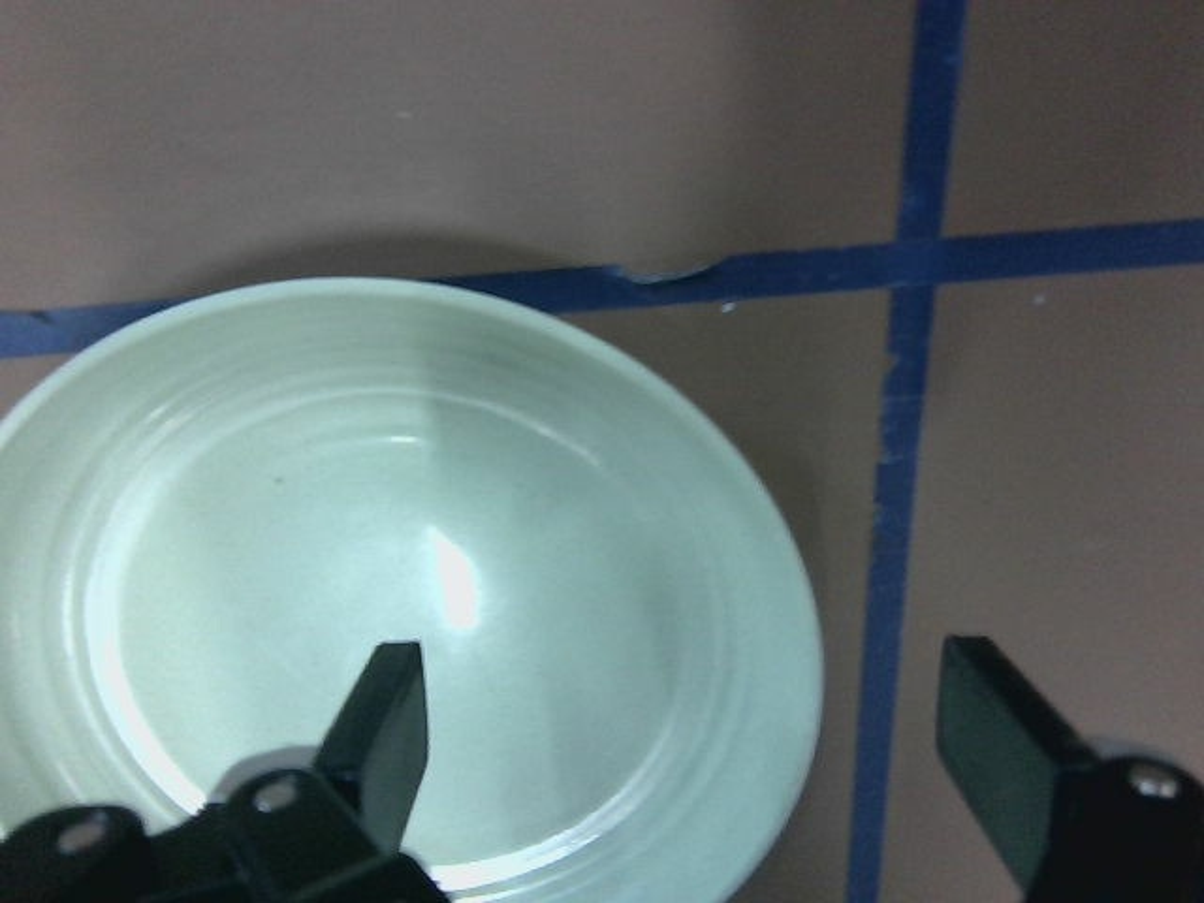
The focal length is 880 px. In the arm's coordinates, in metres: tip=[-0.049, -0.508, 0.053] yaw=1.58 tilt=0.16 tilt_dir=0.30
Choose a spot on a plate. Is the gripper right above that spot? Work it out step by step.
Plate: pixel (283, 478)
Spot straight below the gripper: (661, 546)
Error right in the image ≈ -0.085 m
Error up in the image ≈ 0.019 m
Image right, in the arm's axes = (cos(yaw), sin(yaw)) = (cos(1.58), sin(1.58)) = (-0.009, 1.000)
Image up, in the arm's axes = (-sin(yaw), cos(yaw)) = (-1.000, -0.009)
Move = error right × image right + error up × image up = -0.085 × (-0.009, 1.000) + 0.019 × (-1.000, -0.009) = (-0.018, -0.085) m
New position = tip + move = (-0.049, -0.508) + (-0.018, -0.085) = (-0.067, -0.593) m
Length of the move = √((-0.018)² + (-0.085)²) = 0.087 m
Lined up (within 0.02 m)? 0.087 ≥ 0.02, so no
